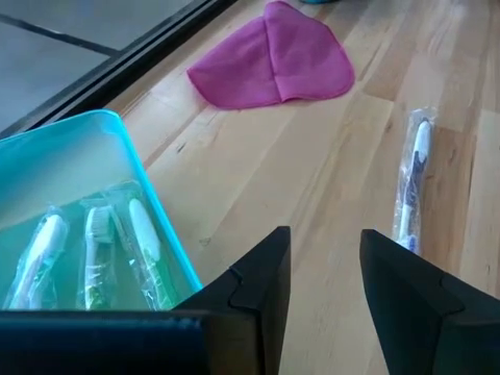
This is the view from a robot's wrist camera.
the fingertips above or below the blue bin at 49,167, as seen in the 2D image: below
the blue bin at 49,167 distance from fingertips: 24.7 centimeters
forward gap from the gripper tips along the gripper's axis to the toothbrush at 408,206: 16.0 centimeters
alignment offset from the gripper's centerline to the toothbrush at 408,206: right 8.2 centimeters / down 5.2 centimeters
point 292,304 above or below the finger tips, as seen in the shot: below
